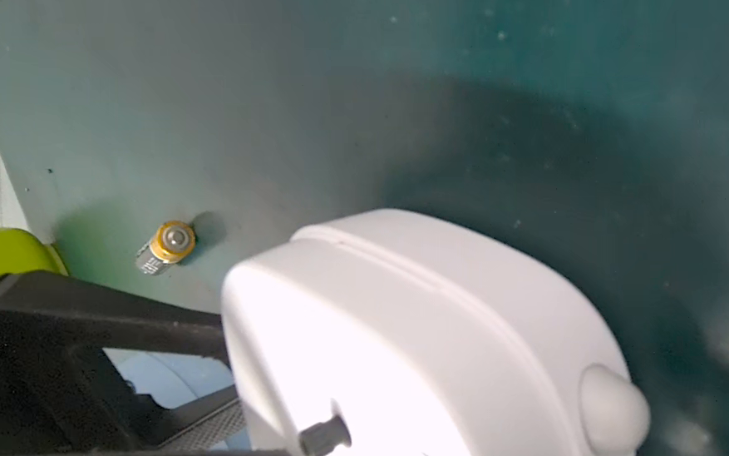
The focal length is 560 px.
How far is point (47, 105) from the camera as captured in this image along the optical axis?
0.403m

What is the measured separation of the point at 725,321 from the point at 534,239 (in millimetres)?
40

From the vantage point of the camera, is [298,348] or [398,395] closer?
[398,395]

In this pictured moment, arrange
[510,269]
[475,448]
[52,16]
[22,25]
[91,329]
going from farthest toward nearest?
[22,25] → [52,16] → [91,329] → [510,269] → [475,448]

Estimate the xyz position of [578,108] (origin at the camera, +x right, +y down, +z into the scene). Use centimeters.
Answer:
(3.8, -2.0, 9.5)

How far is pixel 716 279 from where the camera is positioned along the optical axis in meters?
0.080

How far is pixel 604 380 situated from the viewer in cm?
8.7

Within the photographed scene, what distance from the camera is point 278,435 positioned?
140 millimetres

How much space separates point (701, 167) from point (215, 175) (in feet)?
0.588

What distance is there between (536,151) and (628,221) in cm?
2.2

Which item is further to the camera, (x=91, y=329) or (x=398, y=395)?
(x=91, y=329)

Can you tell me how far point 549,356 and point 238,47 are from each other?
0.444ft

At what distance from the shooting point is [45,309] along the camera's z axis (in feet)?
0.574

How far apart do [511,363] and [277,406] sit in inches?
2.59

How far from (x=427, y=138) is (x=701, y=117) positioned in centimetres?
6.1

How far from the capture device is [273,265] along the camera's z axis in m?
0.120

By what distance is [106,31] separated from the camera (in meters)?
0.275

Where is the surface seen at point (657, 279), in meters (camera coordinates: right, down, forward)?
(0.051, 0.008, 0.089)

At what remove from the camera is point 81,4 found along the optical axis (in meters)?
0.290

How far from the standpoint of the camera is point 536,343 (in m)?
0.091

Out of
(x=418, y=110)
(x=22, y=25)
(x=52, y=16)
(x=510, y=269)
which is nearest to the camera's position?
(x=510, y=269)

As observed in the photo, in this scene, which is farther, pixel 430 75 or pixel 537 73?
pixel 430 75

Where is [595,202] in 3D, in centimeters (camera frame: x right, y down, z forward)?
(4.2, -0.5, 9.6)
